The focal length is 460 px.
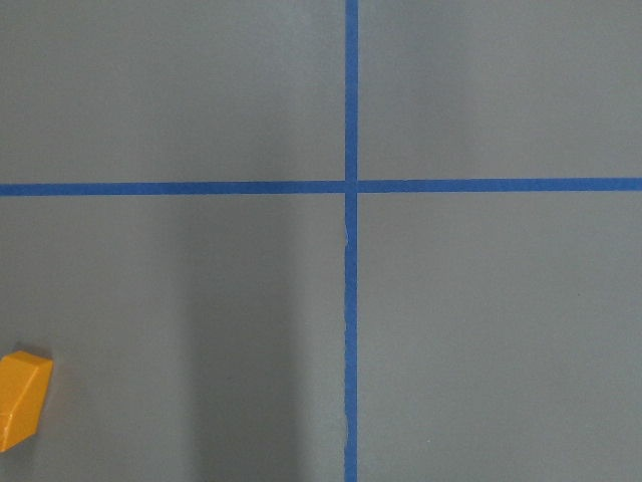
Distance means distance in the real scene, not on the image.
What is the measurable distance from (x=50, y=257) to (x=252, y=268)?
0.167 metres

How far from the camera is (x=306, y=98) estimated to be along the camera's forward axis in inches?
14.41

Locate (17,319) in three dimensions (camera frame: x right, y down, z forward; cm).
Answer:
(-25.2, 6.6, 38.2)

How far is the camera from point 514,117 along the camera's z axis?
14.03 inches

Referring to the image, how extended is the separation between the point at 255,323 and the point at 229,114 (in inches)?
6.61

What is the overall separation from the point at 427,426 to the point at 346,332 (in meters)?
0.096

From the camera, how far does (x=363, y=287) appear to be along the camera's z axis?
36.4cm

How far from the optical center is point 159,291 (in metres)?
0.374

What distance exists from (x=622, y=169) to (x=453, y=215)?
0.131 m

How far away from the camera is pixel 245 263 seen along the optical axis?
0.370m

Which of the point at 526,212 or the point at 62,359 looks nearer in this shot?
the point at 526,212

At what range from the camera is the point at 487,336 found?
359 mm

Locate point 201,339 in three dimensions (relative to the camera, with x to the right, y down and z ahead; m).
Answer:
(-0.097, 0.081, 0.372)

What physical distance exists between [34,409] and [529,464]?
0.391 metres

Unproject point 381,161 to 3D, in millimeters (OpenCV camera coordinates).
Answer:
(46, -61, 363)

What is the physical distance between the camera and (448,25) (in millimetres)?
359

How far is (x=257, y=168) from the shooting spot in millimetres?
369

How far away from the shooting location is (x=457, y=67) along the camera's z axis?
0.359 metres
